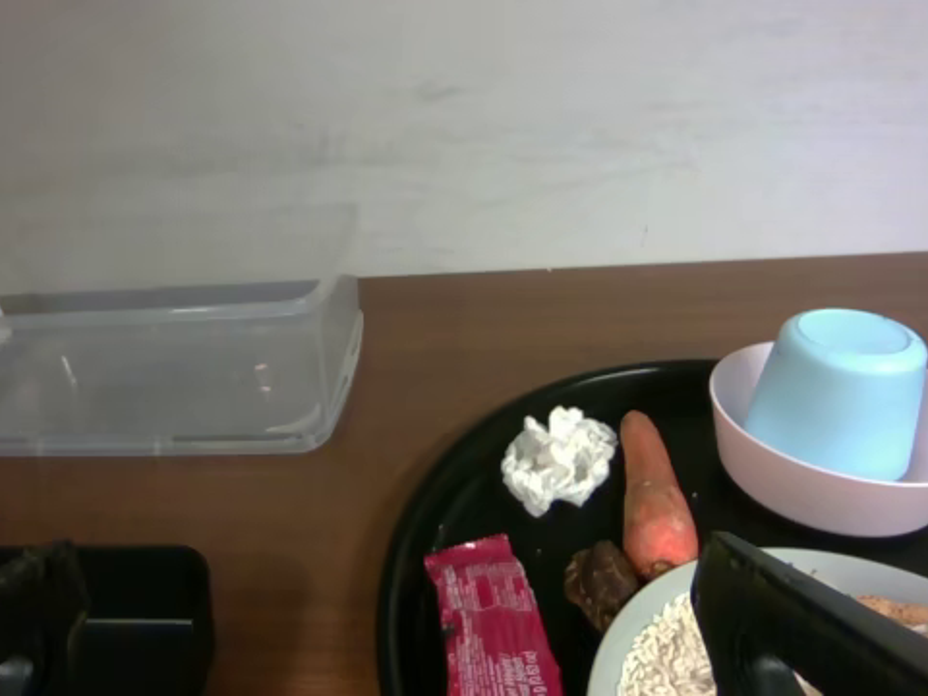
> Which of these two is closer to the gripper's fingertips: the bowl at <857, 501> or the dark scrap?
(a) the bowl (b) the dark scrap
(b) the dark scrap
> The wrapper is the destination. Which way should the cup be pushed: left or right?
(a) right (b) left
(b) left
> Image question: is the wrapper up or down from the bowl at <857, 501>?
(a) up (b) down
(b) down
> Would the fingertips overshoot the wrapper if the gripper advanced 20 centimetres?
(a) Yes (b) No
(a) Yes
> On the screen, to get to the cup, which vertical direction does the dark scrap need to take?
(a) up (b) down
(a) up
